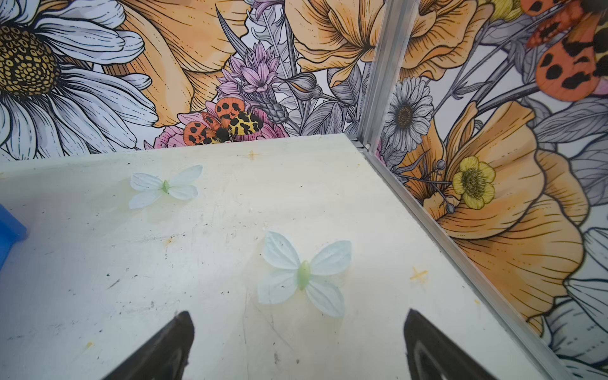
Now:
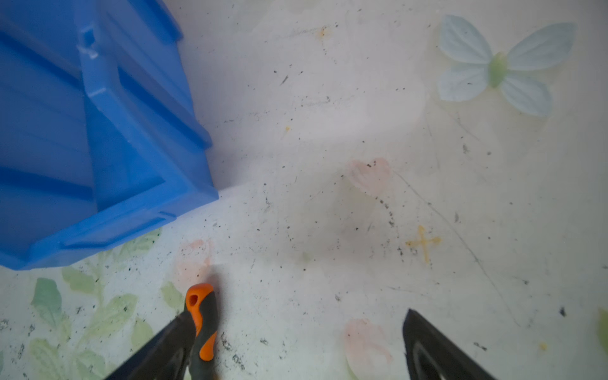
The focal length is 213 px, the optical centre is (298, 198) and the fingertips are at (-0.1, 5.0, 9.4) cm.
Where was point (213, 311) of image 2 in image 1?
out of view
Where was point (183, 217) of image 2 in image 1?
out of view
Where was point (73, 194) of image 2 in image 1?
out of view
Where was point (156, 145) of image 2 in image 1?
out of view
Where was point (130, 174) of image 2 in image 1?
out of view
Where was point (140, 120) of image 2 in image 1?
out of view
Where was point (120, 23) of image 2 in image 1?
out of view
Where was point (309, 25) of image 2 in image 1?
[160, 233]
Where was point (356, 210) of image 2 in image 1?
out of view
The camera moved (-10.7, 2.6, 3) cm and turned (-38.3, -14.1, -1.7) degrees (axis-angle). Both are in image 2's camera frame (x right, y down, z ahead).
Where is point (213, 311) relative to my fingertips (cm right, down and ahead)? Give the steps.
Same point in image 1: out of view, so can't triangulate
Estimated depth ~ 17.4 cm
Right of the camera ~ -6.9 cm
Down from the camera ~ 8.7 cm
From the fingertips = (right, down, depth) - fingertips = (-6.9, 8.7, 17.4) - (-0.1, 5.0, 9.4) = (-6.8, 3.7, 8.0) cm
If I closed now, would that point be between the fingertips? no
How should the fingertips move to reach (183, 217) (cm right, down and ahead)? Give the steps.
Same point in image 1: out of view, so can't triangulate
Estimated depth ~ 20.6 cm
Right of the camera ~ -11.2 cm
Down from the camera ~ 1.7 cm
From the fingertips = (right, down, depth) - fingertips = (-11.2, 1.7, 20.6) - (-0.1, 5.0, 9.4) = (-11.1, -3.3, 11.2) cm
If I closed now, would that point be between the fingertips? no
